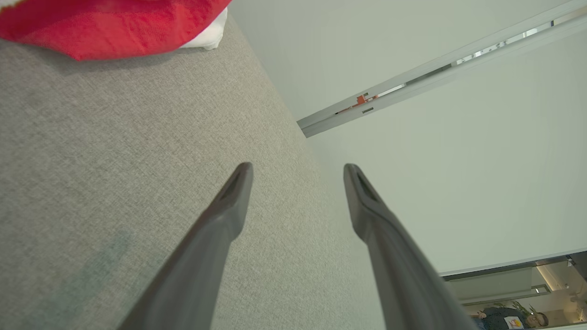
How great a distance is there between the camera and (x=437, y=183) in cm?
84.1

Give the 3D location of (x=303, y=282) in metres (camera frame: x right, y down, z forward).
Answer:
(0.012, 0.140, 0.277)

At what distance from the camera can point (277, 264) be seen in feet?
0.81

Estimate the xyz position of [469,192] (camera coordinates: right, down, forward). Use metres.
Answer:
(0.652, 0.101, 0.843)

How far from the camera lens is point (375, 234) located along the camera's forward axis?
0.07 metres

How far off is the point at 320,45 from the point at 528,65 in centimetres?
55.8

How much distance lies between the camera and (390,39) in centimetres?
59.6

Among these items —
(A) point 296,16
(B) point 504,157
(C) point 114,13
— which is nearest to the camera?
(C) point 114,13

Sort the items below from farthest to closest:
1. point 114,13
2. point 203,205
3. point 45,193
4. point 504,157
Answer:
point 504,157
point 203,205
point 114,13
point 45,193

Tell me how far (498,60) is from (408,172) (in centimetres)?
41.0

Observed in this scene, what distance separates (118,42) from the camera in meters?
0.14

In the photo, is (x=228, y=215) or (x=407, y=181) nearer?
(x=228, y=215)

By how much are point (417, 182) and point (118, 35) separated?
0.93 m

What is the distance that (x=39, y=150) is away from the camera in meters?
0.11

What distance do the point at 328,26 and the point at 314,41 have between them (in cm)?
5.2

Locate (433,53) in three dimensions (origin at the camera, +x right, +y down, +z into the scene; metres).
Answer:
(0.375, -0.299, 0.601)

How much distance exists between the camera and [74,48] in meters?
0.12

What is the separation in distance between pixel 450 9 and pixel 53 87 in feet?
2.46

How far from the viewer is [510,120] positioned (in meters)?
0.67

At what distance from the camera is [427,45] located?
0.59 meters

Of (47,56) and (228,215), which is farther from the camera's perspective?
(47,56)

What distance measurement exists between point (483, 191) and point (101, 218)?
1073 mm

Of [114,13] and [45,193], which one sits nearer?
[45,193]
